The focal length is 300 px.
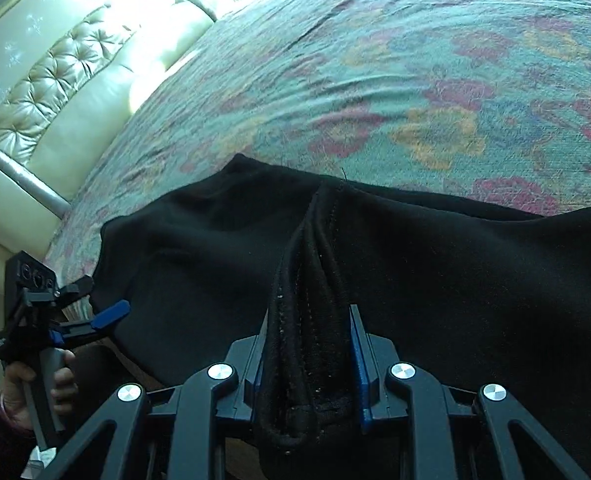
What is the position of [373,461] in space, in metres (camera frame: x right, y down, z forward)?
(0.034, 0.104, 0.113)

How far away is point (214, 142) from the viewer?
1.430ft

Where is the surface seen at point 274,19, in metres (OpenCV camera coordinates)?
(-0.075, -0.641, 0.726)

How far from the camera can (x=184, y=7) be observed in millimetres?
1268

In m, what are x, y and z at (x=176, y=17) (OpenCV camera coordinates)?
(-0.675, -1.204, 1.251)

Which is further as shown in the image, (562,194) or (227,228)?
(227,228)

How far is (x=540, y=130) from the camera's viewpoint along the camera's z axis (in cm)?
16.8

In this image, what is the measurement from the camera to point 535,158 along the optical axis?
0.539 feet

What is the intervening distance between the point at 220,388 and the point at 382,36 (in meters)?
0.458

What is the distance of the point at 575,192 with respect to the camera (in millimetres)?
136

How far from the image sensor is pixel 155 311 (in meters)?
0.268

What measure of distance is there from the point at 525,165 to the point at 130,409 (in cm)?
24.8

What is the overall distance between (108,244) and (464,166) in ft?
1.493

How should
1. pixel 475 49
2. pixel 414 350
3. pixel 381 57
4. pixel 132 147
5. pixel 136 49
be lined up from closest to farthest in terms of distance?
pixel 414 350
pixel 475 49
pixel 381 57
pixel 132 147
pixel 136 49

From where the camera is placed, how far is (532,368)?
9.9 centimetres

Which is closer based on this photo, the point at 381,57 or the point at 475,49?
the point at 475,49

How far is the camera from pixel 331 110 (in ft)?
1.032

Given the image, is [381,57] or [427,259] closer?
[427,259]

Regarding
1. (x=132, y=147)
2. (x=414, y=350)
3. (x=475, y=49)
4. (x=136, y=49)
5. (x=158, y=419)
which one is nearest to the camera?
(x=158, y=419)

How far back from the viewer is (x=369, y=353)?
8.3cm

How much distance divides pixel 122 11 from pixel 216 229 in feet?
5.443

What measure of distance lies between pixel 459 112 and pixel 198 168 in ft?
1.126

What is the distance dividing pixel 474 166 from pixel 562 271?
10.9cm
